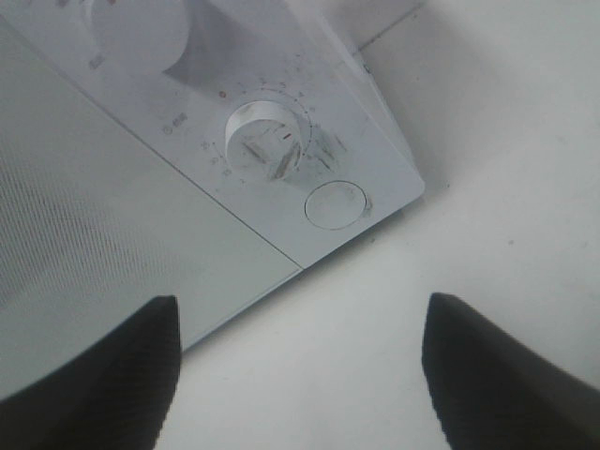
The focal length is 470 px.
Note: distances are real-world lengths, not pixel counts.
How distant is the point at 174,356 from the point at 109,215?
16.0cm

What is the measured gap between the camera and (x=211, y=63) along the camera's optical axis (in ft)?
0.68

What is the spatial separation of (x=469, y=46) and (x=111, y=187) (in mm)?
275

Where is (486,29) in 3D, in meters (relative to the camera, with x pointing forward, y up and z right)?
(0.354, 0.133, 0.140)

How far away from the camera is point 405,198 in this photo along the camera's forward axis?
0.27m

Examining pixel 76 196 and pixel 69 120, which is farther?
pixel 76 196

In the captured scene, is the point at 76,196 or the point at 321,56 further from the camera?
the point at 76,196

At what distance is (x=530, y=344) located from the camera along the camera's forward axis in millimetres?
200

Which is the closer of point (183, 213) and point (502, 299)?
point (502, 299)

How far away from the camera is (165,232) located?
267 mm

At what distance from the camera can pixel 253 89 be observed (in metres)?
0.22

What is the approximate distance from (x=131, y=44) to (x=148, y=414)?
0.14 metres

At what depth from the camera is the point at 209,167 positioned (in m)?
0.24

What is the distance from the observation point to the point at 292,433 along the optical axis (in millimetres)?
258

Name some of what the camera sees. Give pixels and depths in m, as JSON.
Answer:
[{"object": "button", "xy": [337, 203], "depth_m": 0.265}]

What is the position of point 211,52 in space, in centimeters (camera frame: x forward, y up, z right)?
(20.5, 6.7, -3.8)

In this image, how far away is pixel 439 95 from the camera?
13.49 inches

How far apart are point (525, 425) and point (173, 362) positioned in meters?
0.08
